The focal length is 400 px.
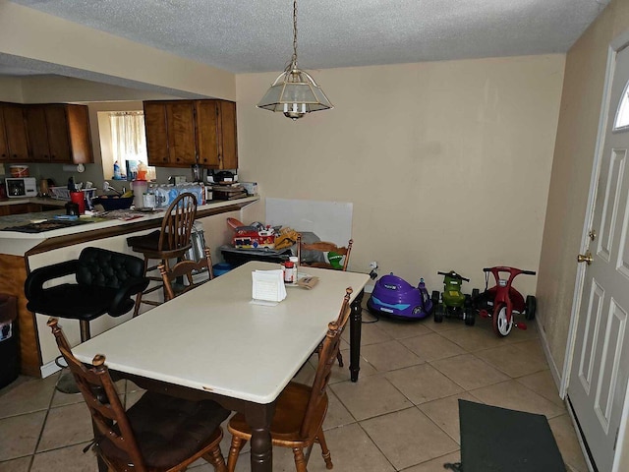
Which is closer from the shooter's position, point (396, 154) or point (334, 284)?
point (334, 284)

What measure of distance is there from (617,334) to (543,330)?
162cm

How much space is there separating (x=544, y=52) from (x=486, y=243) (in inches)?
68.1

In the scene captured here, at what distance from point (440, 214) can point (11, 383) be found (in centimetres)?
375

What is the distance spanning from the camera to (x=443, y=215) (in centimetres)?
403

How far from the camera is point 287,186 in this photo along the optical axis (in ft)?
15.3

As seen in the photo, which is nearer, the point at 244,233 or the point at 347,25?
the point at 347,25

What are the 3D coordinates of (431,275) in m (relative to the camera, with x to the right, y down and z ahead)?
(1.22, 0.41, 4.19)

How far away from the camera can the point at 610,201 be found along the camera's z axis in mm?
2037

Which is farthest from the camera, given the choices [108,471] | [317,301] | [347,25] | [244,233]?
[244,233]

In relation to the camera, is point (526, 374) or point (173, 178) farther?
point (173, 178)

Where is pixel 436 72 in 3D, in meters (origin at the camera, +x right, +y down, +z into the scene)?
(1.17, -1.56, 3.83)

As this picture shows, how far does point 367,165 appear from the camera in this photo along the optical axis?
13.9 feet

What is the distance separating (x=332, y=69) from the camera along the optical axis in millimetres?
4188

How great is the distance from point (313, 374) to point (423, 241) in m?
1.98

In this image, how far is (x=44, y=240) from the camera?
8.68 feet

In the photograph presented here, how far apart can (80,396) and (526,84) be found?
423 centimetres

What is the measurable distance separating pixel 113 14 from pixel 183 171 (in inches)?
105

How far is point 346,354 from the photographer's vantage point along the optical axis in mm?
3111

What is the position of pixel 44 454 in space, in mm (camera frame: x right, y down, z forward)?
(-1378, 1117, 2055)

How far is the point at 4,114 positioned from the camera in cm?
504

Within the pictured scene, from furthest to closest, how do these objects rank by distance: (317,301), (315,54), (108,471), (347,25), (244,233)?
1. (244,233)
2. (315,54)
3. (347,25)
4. (317,301)
5. (108,471)

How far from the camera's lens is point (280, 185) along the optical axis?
470cm
